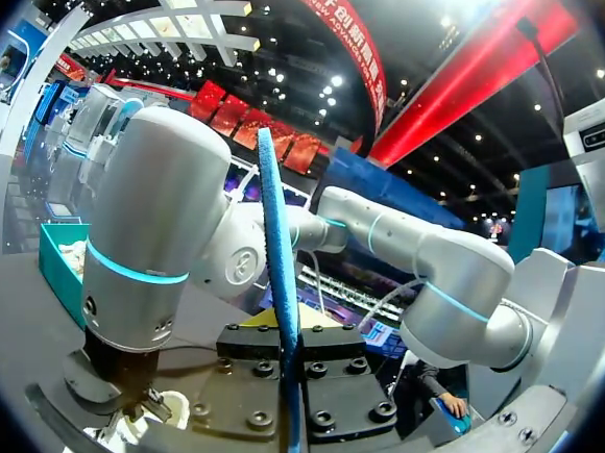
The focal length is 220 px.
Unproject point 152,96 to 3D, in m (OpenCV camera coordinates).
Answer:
(-3.877, -3.369, 3.993)

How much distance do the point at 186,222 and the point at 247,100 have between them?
7364 millimetres

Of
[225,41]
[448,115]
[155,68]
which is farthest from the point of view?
[155,68]

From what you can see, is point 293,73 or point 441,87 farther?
point 293,73

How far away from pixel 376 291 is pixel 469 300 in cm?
234.5

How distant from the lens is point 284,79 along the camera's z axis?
16.056ft

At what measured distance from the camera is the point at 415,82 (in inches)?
128.20

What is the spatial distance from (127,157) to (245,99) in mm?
7392

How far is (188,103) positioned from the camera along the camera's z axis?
589.1cm

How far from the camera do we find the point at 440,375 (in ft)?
2.892

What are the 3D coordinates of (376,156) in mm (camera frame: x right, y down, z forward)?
(1840, -1744, 5128)

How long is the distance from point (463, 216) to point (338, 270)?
18.688ft

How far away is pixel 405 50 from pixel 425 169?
3.573 m

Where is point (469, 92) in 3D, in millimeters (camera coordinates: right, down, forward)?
(2293, -1828, 1928)

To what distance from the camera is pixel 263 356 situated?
73 mm

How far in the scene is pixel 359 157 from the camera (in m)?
2.280

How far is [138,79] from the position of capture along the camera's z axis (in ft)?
18.000

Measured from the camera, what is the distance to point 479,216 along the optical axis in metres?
5.368

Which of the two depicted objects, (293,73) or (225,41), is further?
(293,73)

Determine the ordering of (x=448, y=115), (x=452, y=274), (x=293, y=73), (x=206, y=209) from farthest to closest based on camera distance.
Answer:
(x=293, y=73) > (x=448, y=115) > (x=452, y=274) > (x=206, y=209)

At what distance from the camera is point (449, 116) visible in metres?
2.615

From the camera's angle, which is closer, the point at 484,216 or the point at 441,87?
the point at 441,87

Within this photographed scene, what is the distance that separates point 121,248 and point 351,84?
17.496 feet
